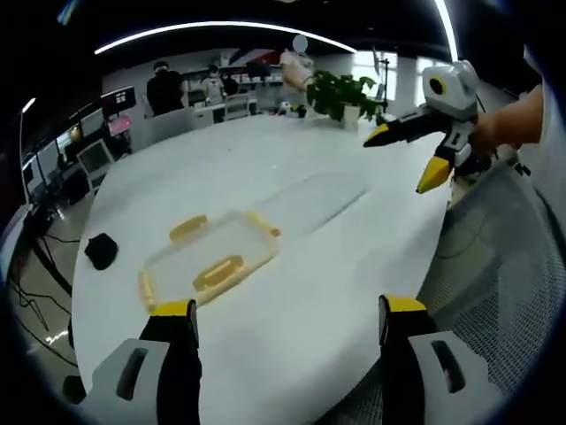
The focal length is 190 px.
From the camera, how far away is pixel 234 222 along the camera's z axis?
278mm

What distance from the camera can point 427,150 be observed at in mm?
635

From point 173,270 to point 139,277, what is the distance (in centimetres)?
6.1

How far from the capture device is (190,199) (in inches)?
13.19

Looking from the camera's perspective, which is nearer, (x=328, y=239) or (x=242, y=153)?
(x=328, y=239)

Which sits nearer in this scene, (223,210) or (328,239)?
(328,239)

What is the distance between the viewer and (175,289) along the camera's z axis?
7.18 inches

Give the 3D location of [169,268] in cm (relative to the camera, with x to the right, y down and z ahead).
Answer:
(-15.7, 7.4, 20.6)

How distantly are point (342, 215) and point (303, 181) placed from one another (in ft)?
0.402

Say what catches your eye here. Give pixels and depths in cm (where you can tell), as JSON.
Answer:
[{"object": "food container", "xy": [209, 261]}, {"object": "white counter", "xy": [292, 221], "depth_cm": 27.9}]

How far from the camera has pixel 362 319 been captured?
15.8 centimetres

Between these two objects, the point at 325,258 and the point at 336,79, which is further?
the point at 336,79

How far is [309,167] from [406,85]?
15.566 ft

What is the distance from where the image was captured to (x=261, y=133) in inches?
28.29

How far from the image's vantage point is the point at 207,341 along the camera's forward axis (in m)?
0.139

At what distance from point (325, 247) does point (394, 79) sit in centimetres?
503.9

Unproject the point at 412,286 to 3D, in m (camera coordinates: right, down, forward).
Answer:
(0.152, 0.089, 0.179)

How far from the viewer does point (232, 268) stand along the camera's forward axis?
187mm
